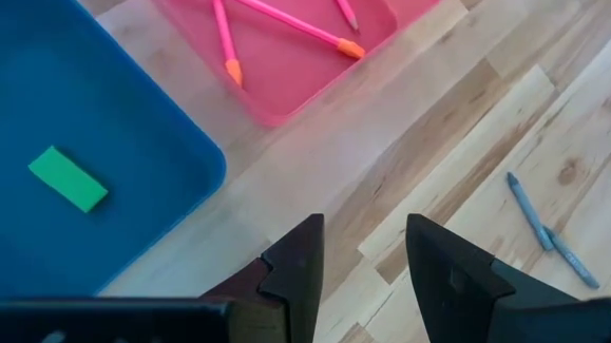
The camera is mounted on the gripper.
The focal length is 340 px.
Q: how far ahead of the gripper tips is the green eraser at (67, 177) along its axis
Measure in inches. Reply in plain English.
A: The approach-axis offset between the TCP and the green eraser at (67, 177) is 5 in.
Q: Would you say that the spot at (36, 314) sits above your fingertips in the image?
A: No.
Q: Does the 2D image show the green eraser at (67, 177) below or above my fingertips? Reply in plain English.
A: The green eraser at (67, 177) appears above the fingertips in the 2D image.
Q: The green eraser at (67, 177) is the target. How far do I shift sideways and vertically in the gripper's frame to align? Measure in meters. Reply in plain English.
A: Aligning the claw with the green eraser at (67, 177) in the end effector's frame takes 0.20 m left and 0.03 m down.
